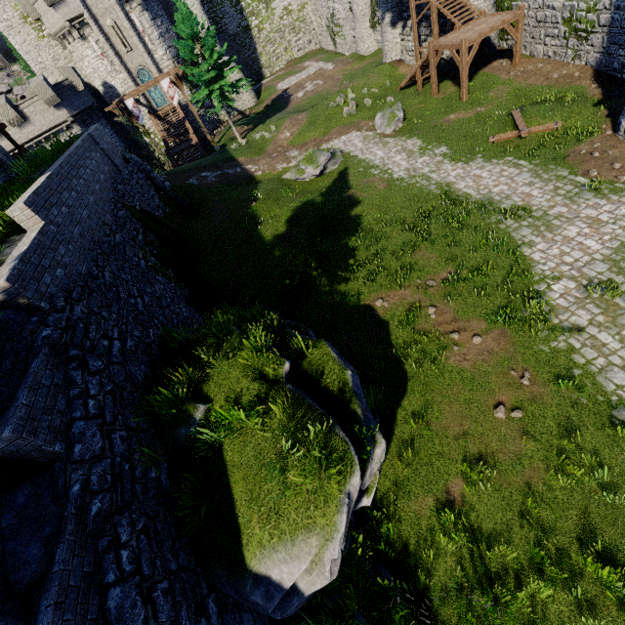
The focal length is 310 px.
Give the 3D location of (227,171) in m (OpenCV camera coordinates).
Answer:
(-7.10, -11.72, 25.95)

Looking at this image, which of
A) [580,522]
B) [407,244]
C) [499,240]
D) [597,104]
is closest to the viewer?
[580,522]

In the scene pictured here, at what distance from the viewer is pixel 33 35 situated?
32625mm

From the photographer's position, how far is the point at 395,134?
2130cm

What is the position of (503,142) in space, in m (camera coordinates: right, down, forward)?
(9.86, -8.80, 16.14)

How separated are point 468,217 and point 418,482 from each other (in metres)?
10.9

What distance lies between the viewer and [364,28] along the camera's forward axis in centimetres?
3547

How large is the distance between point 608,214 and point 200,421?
14647 millimetres

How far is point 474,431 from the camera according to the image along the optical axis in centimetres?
811

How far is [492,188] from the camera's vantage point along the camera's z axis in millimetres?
14070

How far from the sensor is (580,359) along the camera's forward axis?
830cm

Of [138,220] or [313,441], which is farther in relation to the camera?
[138,220]

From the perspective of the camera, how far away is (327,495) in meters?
5.39

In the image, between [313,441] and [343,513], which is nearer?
[343,513]

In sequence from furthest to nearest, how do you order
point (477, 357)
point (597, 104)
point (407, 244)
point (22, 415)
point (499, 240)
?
point (597, 104) > point (407, 244) > point (499, 240) > point (477, 357) > point (22, 415)

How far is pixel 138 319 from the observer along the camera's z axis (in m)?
9.50

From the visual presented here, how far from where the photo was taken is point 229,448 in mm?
6324

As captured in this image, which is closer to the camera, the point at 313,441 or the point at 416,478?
the point at 313,441

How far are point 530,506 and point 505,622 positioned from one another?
217 centimetres

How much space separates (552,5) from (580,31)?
110 inches

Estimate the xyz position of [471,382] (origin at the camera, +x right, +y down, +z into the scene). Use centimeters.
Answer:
(453, 200, 893)

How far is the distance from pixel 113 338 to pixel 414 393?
8.41 meters

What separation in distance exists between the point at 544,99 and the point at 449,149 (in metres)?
4.89
